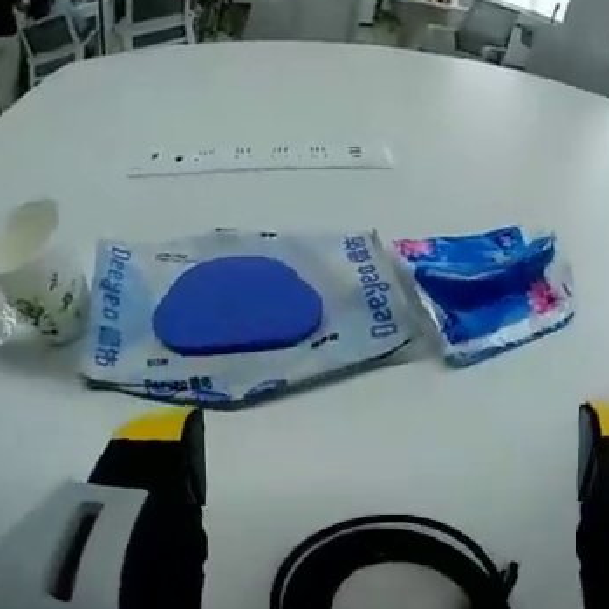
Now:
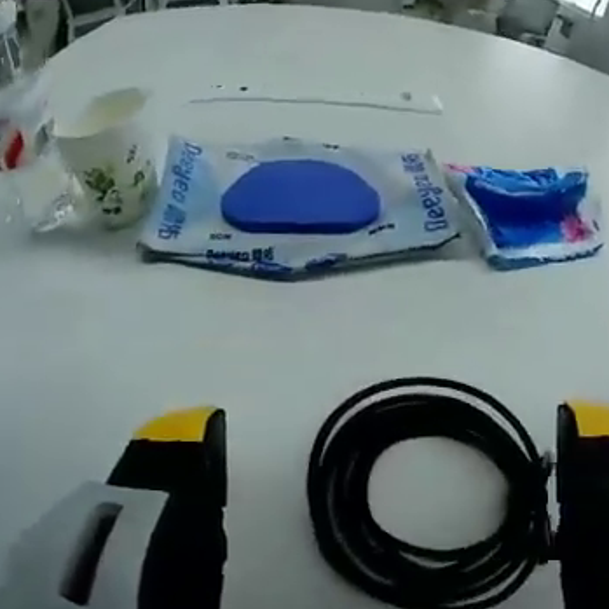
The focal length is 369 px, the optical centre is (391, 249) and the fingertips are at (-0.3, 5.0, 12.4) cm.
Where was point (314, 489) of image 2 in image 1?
out of view
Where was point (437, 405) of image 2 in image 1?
[394, 536]
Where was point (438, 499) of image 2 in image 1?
out of view
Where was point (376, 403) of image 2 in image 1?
[333, 540]
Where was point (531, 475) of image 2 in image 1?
[491, 589]
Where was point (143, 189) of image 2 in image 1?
[75, 308]
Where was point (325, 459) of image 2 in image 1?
[286, 594]
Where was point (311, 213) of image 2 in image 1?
[249, 327]
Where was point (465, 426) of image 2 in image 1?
[423, 552]
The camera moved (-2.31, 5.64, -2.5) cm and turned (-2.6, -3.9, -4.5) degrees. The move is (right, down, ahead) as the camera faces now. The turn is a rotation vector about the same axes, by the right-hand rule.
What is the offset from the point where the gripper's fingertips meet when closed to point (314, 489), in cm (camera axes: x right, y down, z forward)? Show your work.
In image 1: out of view, so can't triangulate
Depth by eye ≈ 12.9 cm
Right of the camera ≈ -3.3 cm
Down from the camera ≈ 10.1 cm
Offset = (right, down, depth) − fingertips = (-3.3, 10.1, 12.9) − (-0.3, 5.0, 12.4) = (-3.0, 5.1, 0.5) cm
Between the fingers? no
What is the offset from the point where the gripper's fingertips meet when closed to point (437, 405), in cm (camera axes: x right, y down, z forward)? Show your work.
In image 1: (394, 536)
Lens distortion: too large to triangulate
Depth by eye ≈ 16.8 cm
Right of the camera ≈ 2.2 cm
Down from the camera ≈ 7.7 cm
Offset = (right, down, depth) − fingertips = (2.2, 7.7, 16.8) − (-0.3, 5.0, 12.4) = (2.5, 2.7, 4.4) cm
Between the fingers? no
